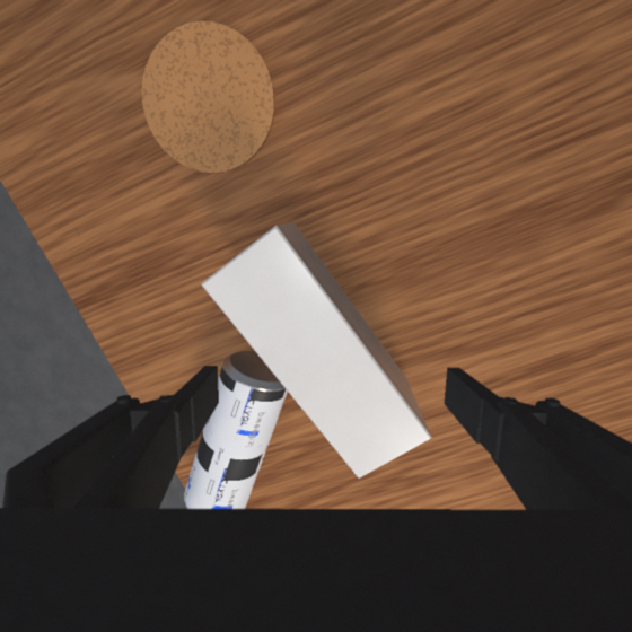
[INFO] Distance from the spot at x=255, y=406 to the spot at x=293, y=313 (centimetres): 8.9 cm
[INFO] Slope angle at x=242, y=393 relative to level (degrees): 8°
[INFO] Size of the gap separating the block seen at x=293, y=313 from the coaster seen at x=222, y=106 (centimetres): 5.3 cm
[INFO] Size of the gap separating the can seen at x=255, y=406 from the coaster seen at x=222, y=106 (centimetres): 13.3 cm
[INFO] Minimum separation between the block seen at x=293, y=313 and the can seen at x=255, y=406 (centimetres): 1.6 cm
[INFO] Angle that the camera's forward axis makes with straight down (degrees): 16°
